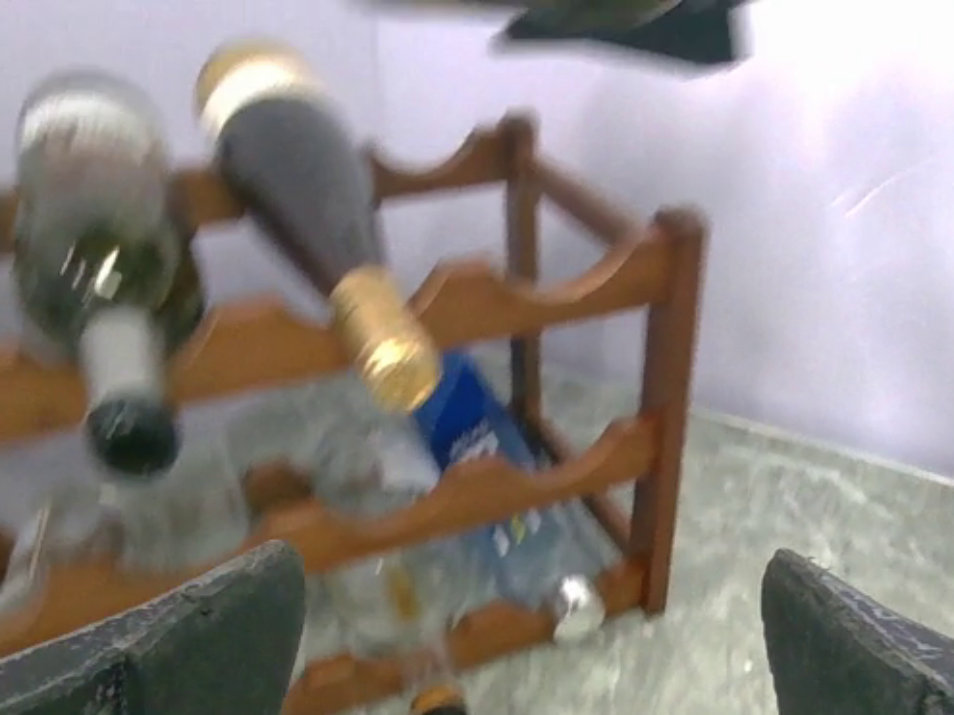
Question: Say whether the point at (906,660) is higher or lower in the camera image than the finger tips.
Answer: In the camera image, the point at (906,660) appears lower than the finger tips.

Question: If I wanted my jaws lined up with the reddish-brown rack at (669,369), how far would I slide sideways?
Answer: Should be 6.0 cm to the right.

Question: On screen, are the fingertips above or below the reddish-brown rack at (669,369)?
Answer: In the picture, the fingertips are below the reddish-brown rack at (669,369).

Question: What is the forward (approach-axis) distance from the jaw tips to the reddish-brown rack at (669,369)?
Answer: It's 24.2 cm.

